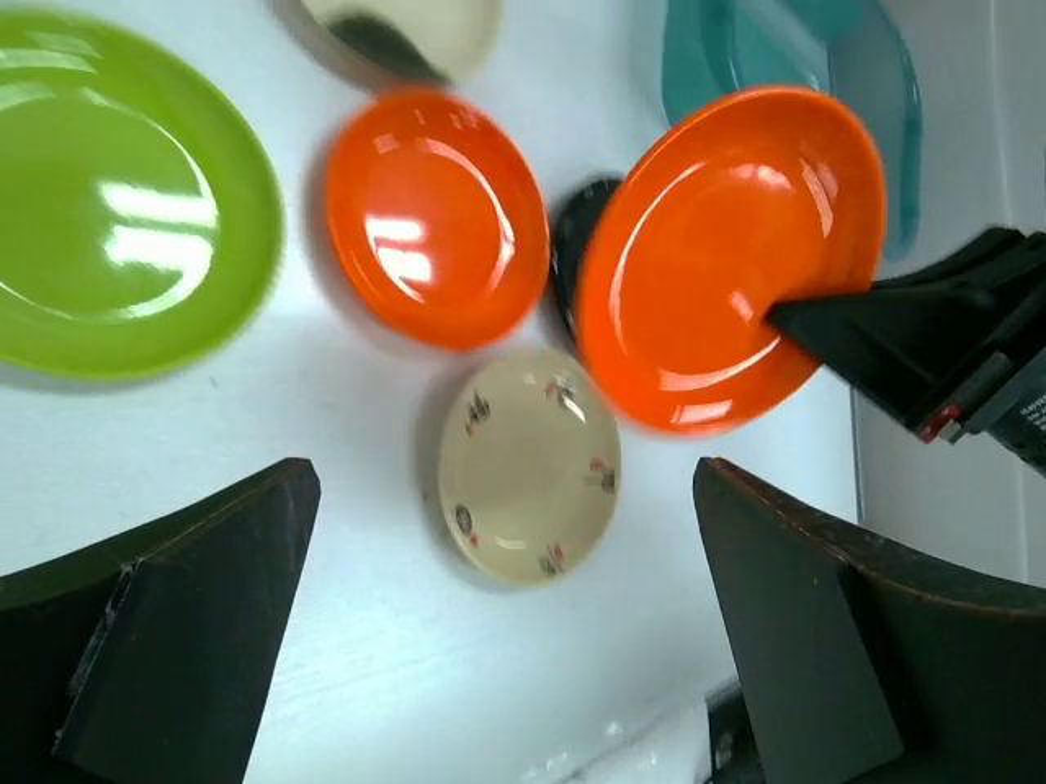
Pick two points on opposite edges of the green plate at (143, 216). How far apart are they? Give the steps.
Real span ≈ 14.6 cm
Edge pixels: (141, 40), (141, 374)
Span in pixels = 374 − 40 = 334 px
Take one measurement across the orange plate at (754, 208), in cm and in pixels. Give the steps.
Real span ≈ 14.6 cm
Edge pixels: (629, 414), (832, 100)
Span in pixels = √((832 − 629)² + (414 − 100)²) = 374 px
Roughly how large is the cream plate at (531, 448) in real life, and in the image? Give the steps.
Real span ≈ 15.0 cm
Edge pixels: (529, 350), (529, 583)
Span in pixels = 583 − 350 = 233 px
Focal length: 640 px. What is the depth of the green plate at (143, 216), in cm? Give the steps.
Depth = focal length × real span / span in pixels = 640 × 14.6 / 334 = 28.0 cm
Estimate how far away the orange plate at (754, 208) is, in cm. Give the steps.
Depth = focal length × real span / span in pixels = 640 × 14.6 / 374 = 25.0 cm
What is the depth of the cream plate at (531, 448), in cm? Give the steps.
Depth = focal length × real span / span in pixels = 640 × 15.0 / 233 = 41.2 cm
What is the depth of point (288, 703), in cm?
31.9
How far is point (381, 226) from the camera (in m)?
0.358
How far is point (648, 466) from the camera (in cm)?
50.2
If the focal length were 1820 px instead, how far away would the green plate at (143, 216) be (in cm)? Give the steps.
Depth = focal length × real span / span in pixels = 1820 × 14.6 / 334 = 79.6 cm
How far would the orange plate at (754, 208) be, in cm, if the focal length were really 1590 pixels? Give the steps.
Depth = focal length × real span / span in pixels = 1590 × 14.6 / 374 = 62.1 cm
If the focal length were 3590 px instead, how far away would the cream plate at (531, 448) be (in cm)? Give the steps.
Depth = focal length × real span / span in pixels = 3590 × 15.0 / 233 = 231.1 cm
